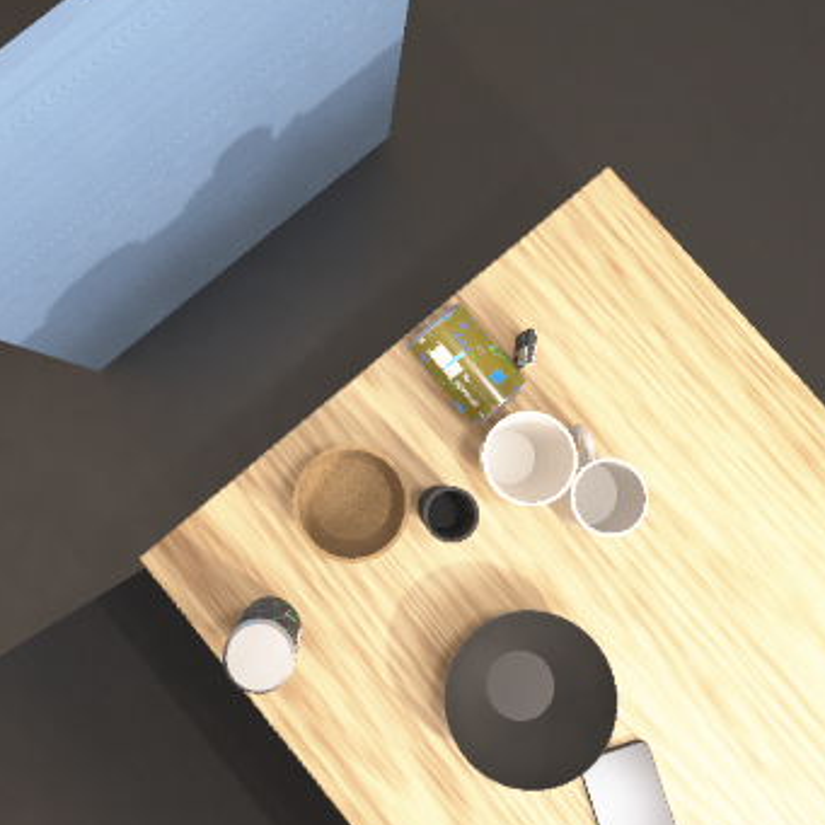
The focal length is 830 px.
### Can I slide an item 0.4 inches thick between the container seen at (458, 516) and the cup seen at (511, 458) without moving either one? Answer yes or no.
yes

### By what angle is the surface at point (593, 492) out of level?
0°

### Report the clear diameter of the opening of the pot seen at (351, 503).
4.2 inches

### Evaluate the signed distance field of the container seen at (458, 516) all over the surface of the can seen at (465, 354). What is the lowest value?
2.6 inches

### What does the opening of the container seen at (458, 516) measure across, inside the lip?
1.8 inches

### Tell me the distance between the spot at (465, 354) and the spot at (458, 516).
7.0 inches

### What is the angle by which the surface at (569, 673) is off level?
39°

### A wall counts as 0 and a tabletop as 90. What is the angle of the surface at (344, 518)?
90°

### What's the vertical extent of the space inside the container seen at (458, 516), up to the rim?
3.4 inches

